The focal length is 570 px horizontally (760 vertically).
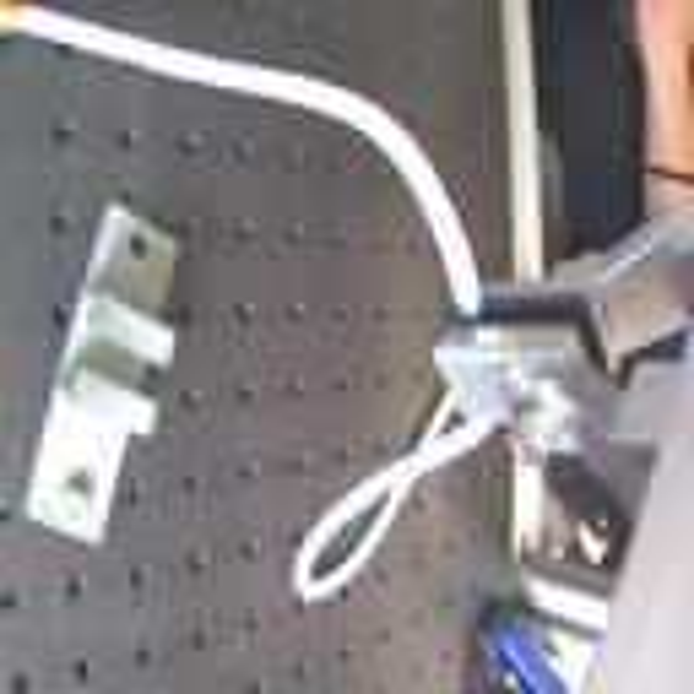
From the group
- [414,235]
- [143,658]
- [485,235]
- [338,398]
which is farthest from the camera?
[485,235]

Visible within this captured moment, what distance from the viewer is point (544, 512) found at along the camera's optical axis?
1.217ft

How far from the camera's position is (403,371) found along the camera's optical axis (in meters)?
0.284

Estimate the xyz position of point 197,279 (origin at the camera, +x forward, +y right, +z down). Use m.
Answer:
(0.216, -0.056, -0.019)

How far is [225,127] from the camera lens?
0.222 meters

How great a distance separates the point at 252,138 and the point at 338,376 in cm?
8.9

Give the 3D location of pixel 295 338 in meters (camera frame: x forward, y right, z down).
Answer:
(0.245, -0.020, -0.002)

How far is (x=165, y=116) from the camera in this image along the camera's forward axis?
0.677 ft

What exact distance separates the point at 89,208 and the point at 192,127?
0.048m

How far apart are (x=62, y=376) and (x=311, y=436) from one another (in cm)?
11.0

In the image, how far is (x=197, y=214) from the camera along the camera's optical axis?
0.216 meters

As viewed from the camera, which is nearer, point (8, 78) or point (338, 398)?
point (8, 78)

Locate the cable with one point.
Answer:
[355, 105]

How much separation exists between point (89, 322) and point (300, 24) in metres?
0.144

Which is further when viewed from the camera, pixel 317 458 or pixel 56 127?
pixel 317 458

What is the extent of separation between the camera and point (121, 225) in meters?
0.194

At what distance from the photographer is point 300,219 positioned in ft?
0.806

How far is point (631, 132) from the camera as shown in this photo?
0.827 m
